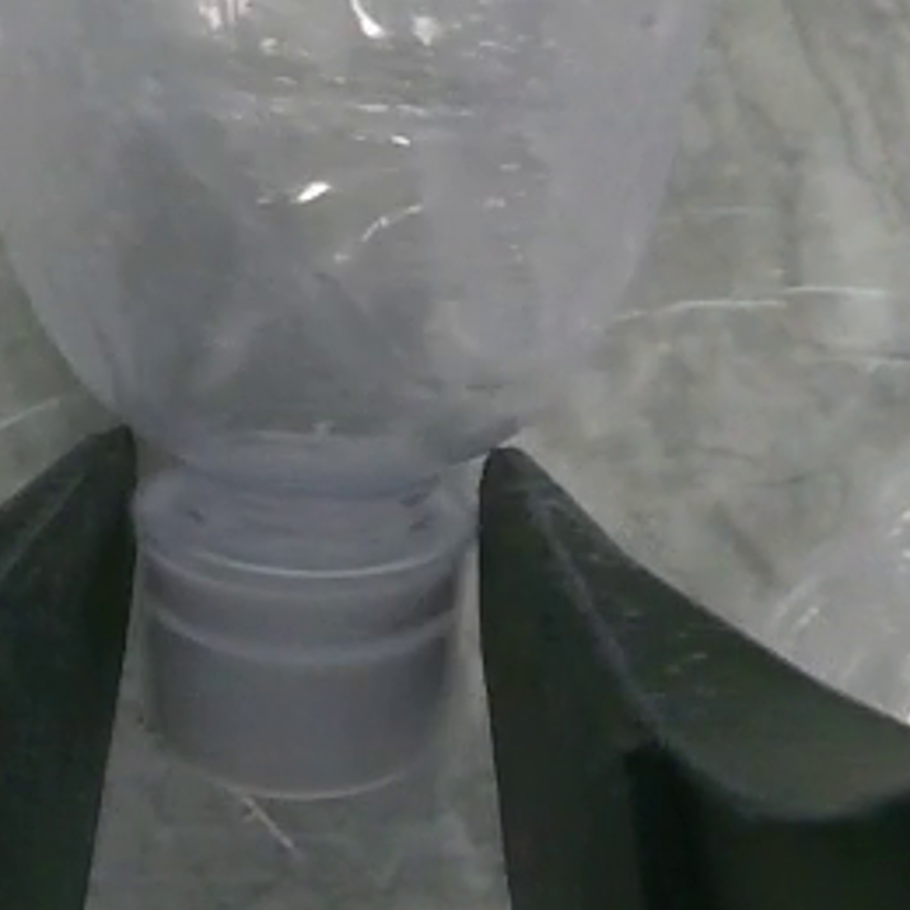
Which side of the frame, left or right, holds the cap at x=302, y=617?
left
After the wrist spins the camera 180 degrees about its viewing axis, where does the cap at x=302, y=617 appear, left or right?
right
